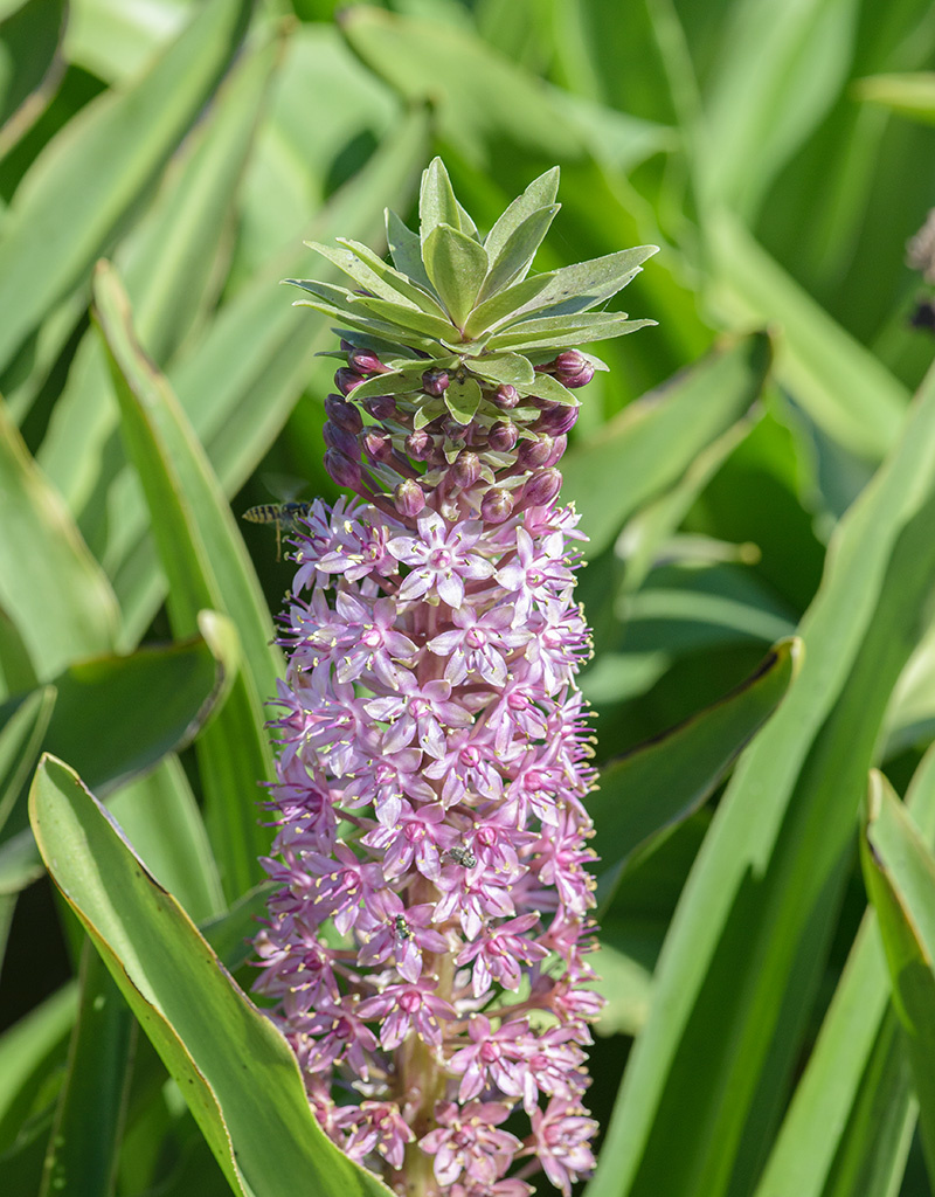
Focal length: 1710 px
**How far off is the pink flower seen at x=435, y=774 from whoever took this picture? In centimeters, please. Answer in JSON.**
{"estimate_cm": 32.7}

**How far off is the green bract leaf seen at x=587, y=283 from whoever took this picture? In centimeters, please. Answer in JSON.**
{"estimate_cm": 32.7}

**How far off is the tiny green insect seen at x=278, y=517 from whoever took this picture? In centimeters, please. Answer in JSON.**
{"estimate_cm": 38.8}

**How far off is the unopened bud cluster seen at x=449, y=447 from whoever took this picture? In centimeters, please. Answer in JSON.**
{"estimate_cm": 32.6}

**How far off is the leafy crown of bracts seen at x=470, y=327 from whoever took this picture? In centimeters, please. Answer in JSON.**
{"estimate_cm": 32.3}

**How far off is the spot at pixel x=732, y=934 from whoever took this picture? In centimeters, please. Answer in JSON.**
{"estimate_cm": 44.4}

